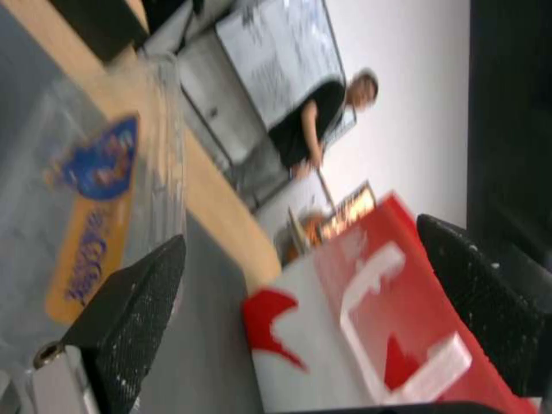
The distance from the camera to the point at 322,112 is 204.3 centimetres.
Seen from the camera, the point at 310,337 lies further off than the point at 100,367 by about 32.3 centimetres.
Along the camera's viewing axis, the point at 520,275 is 7.5 centimetres out.
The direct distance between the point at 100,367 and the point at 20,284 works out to 16.5 centimetres.
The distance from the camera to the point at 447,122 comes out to 338.5 centimetres.
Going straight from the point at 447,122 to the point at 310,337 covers 375.0 centimetres.
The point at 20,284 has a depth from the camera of 17.5 centimetres.
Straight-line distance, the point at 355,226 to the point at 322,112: 171.7 centimetres.
